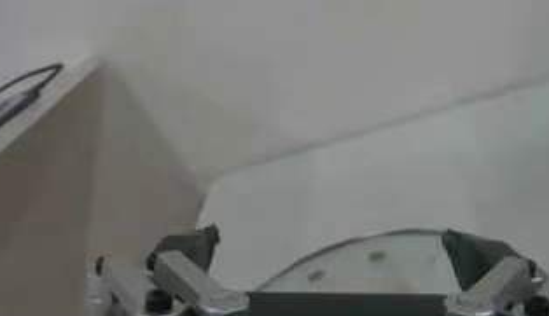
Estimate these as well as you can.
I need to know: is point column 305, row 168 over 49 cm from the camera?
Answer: yep
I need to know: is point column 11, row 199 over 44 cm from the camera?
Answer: yep
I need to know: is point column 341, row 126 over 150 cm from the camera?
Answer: nope
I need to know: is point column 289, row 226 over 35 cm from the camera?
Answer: yep
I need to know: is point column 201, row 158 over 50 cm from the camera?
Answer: yep
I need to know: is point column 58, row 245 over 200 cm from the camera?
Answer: nope
